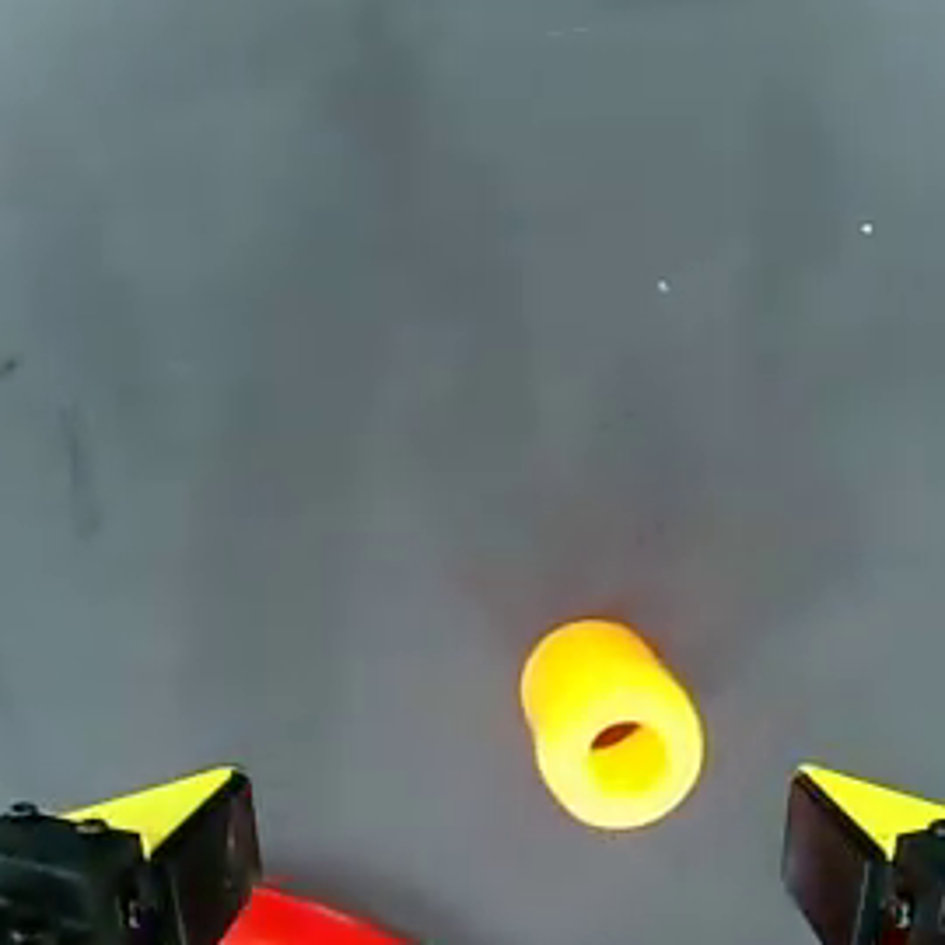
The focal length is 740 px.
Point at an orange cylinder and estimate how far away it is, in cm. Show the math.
Position in the image: (614, 722)
Endpoints: (545, 771), (671, 677)
Size in the image = sqrt((671 - 545)**2 + (771 - 677)**2) = 157 px
Real size ~ 2.7 cm
Distance = focal length * real size / size in the image = 740 * 2.7 / 157 = 12.7 cm
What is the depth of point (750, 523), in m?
0.17
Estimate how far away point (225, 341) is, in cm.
16.0
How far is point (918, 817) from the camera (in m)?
0.09
